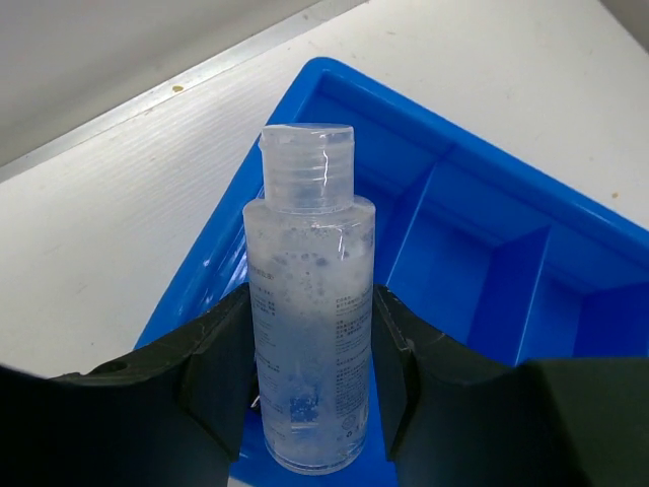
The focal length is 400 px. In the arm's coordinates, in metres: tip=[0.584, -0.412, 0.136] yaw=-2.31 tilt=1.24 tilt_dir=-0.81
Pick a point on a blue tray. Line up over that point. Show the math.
Blue tray: at (521, 268)
Going straight down, the gripper lands at: (311, 292)
Gap right in the picture ≈ 0.140 m
Gap up in the picture ≈ 0.035 m
Picture right, in the arm's axes = (cos(yaw), sin(yaw)) = (cos(-2.31), sin(-2.31)) = (-0.674, -0.739)
Picture up, in the arm's axes = (-sin(yaw), cos(yaw)) = (0.739, -0.674)
Move = gap right × picture right + gap up × picture up = 0.140 × (-0.674, -0.739) + 0.035 × (0.739, -0.674) = (-0.068, -0.127) m
Goal = tip + move = (0.584, -0.412) + (-0.068, -0.127) = (0.516, -0.539) m
Length of the move = √((-0.068)² + (-0.127)²) = 0.144 m
Lined up before the move (within 0.02 m)? 0.144 ≥ 0.02, so no
